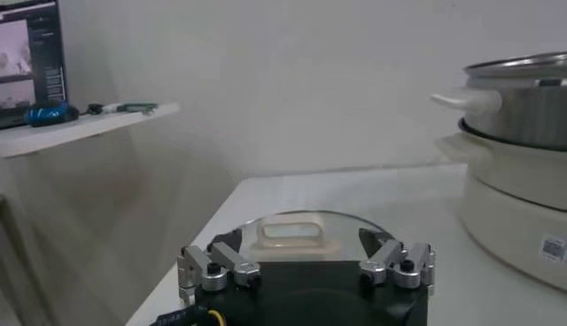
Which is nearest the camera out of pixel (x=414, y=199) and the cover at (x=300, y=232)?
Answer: the cover at (x=300, y=232)
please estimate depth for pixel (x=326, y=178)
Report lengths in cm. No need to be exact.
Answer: about 66cm
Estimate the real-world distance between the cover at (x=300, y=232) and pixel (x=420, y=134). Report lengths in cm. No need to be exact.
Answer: about 40cm
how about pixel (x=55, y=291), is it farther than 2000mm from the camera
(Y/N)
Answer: N
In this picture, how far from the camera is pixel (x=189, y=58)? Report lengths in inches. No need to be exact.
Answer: about 26in
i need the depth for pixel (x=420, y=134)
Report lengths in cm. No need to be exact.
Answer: about 65cm
